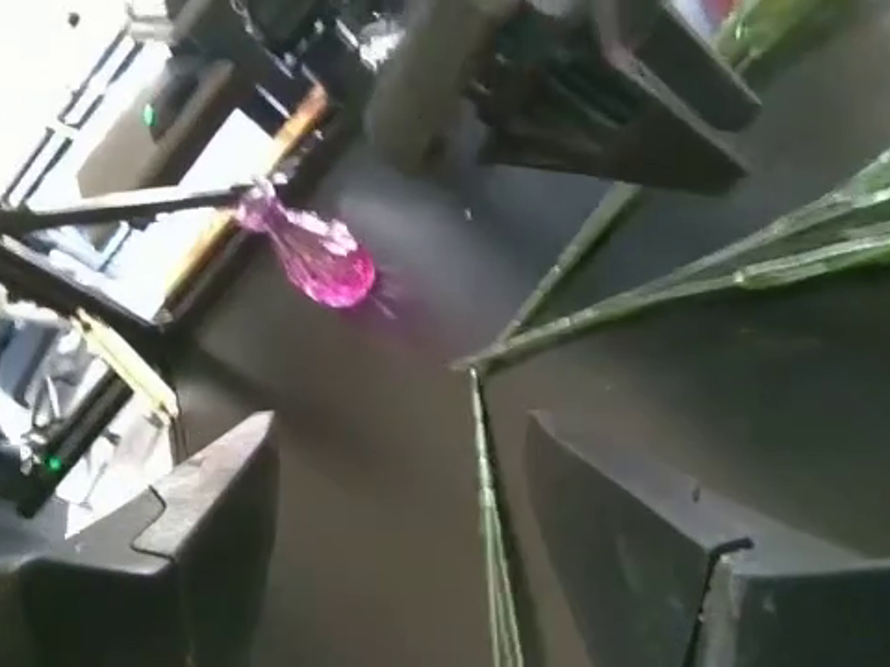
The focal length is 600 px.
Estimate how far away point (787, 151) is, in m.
0.29
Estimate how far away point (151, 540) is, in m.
0.06
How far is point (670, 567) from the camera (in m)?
0.07
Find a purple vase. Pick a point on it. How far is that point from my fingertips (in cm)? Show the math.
Where the fingertips would meet: pixel (415, 437), depth ≈ 10.9 cm
Purple vase: pixel (329, 262), depth ≈ 45.1 cm
Forward = object depth − fingertip depth = 45.1 − 10.9 = 34.2 cm
Right of the fingertips ≈ -3.2 cm
Down from the fingertips ≈ -7.3 cm
Total distance = √(forward² + right² + down²) = √(34.2² + (-3.2)² + (-7.3)²) = 35.1 cm
